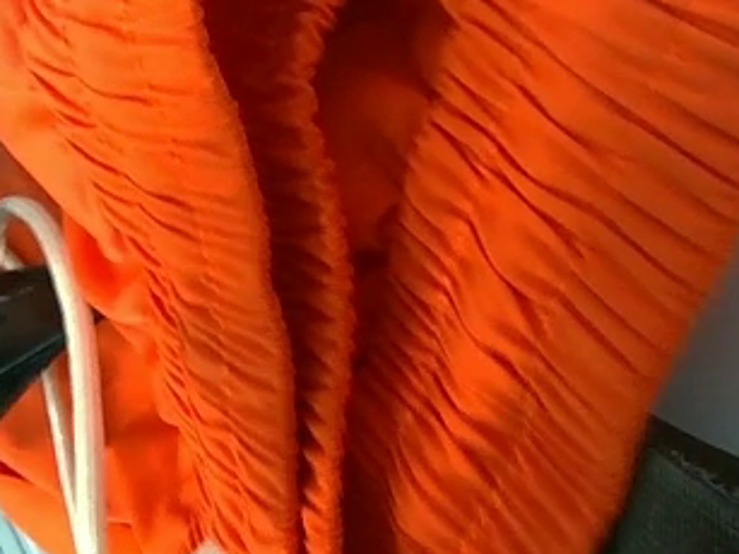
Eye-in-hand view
> Determine whether pixel 725,46 is positioned farther from the camera than pixel 15,398. Answer yes or no.
No.
> Determine whether pixel 44,466 is positioned farther from the camera than pixel 299,104. Answer yes or no.
Yes.
> Determine whether pixel 32,362 is positioned farther from the camera than pixel 737,545. Answer yes or no.
Yes.
> Estimate depth: pixel 701,360. [centimeters]
14.8 cm.
> Tell me the distance between pixel 32,362 and pixel 15,398. [centimeters]
1.3 cm.
